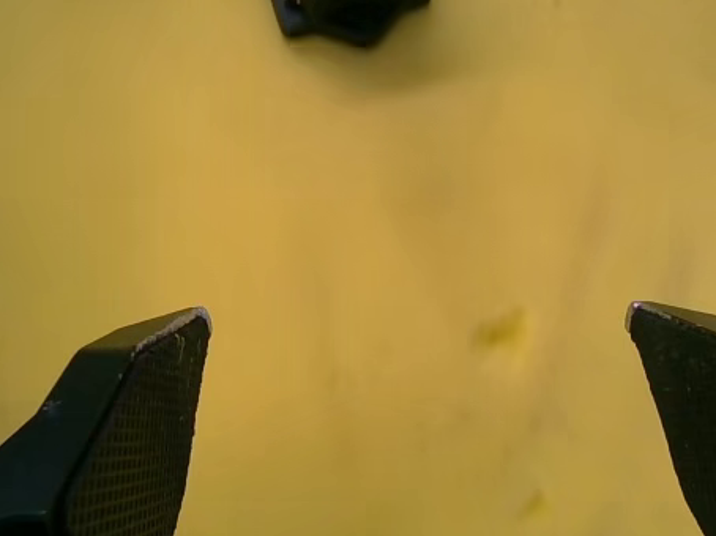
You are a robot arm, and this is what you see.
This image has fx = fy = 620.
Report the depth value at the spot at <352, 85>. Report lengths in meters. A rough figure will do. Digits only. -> 0.20
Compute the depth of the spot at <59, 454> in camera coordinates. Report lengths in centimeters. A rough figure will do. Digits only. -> 6
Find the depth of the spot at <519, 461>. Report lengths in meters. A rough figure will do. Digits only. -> 0.16
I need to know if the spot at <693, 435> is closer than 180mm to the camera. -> yep
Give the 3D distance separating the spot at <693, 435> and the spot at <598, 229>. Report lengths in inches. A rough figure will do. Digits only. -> 4
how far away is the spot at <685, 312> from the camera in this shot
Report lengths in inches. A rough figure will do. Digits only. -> 4
